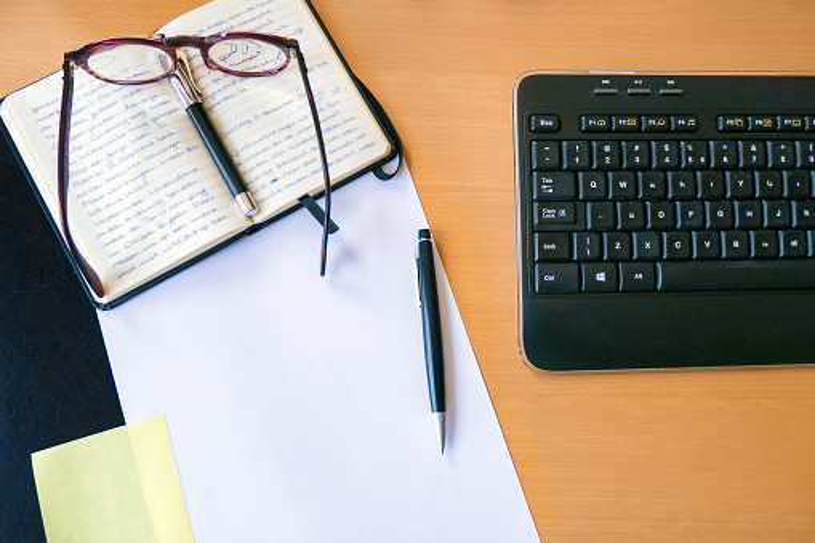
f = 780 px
Does a 70 mm opening suffice to grasp the eyeglasses seen at (160, 68) across its width?
Answer: No.
how long is the eyeglass temple arm seen at (63, 176) actually, not in the image
Answer in mm. Reply in plain English.
Answer: I make the eyeglass temple arm seen at (63, 176) about 133 mm.
How far does the pen resting on notebook seen at (210, 135) sit from the eyeglasses seen at (160, 68) in mm? Reply in plain English.
Answer: Approximately 52 mm.
